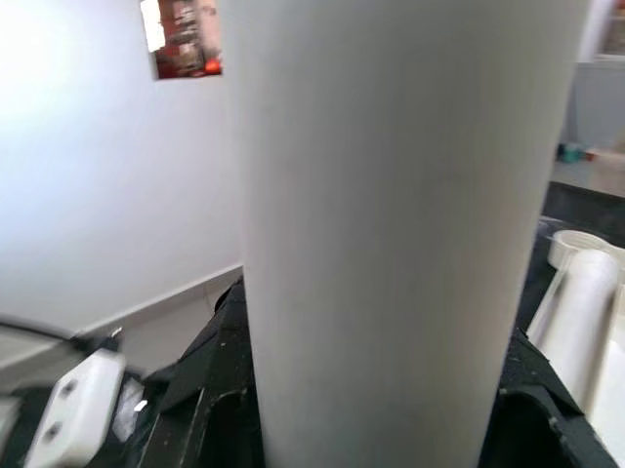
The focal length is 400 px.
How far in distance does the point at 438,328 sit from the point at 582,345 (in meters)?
0.34

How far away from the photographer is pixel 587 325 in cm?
33.7

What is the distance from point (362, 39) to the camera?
42 millimetres

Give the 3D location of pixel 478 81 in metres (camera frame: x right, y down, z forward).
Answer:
(0.018, -0.016, 0.042)

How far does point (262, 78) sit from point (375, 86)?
0.01 m

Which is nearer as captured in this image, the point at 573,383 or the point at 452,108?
the point at 452,108

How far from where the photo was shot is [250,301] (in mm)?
58

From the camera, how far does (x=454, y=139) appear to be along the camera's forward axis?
4.4cm

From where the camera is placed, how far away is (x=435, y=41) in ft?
0.13

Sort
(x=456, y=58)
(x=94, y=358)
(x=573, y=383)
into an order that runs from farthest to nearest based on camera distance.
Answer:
(x=573, y=383)
(x=94, y=358)
(x=456, y=58)

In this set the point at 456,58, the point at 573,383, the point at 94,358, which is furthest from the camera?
the point at 573,383

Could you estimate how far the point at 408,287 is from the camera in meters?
0.05

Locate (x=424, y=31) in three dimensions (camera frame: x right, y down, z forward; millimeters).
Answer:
(11, -20, 41)

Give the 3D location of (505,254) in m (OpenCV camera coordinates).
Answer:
(0.025, 0.004, 0.052)

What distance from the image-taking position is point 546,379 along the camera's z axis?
0.06 m

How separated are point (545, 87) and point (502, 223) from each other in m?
0.02

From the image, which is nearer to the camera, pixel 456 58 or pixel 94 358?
pixel 456 58

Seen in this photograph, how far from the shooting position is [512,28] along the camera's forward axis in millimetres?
41

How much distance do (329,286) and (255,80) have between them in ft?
0.09

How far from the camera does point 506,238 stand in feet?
0.17

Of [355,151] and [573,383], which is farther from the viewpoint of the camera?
[573,383]

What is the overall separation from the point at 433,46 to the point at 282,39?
0.65 inches

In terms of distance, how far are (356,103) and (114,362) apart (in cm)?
18.6
